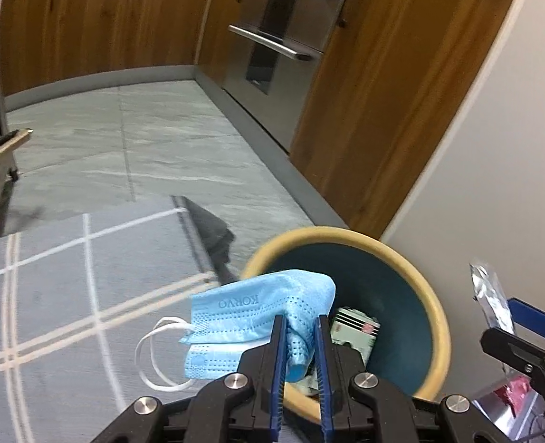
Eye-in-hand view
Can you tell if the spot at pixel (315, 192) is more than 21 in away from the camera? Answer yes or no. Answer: yes
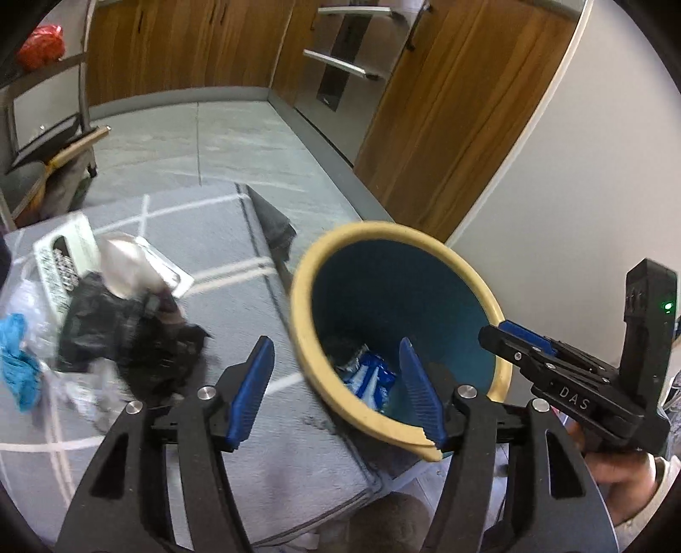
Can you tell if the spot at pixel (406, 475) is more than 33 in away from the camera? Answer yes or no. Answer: no
